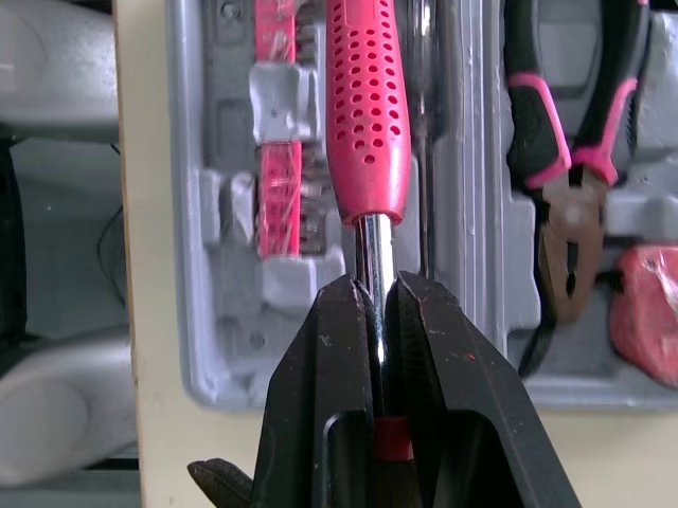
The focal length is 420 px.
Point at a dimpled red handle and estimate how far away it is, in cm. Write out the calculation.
Location: (368, 122)
Opposite edges: (328, 112), (407, 110)
Apparent span = √((407 - 328)² + (112 - 110)²) = 79 px
Real span ≈ 2.0 cm
Distance = focal length · real span / apparent span = 420 · 2.0 / 79 = 10.6 cm
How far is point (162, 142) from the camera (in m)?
0.19
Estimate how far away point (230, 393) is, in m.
0.17
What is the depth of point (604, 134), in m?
0.16
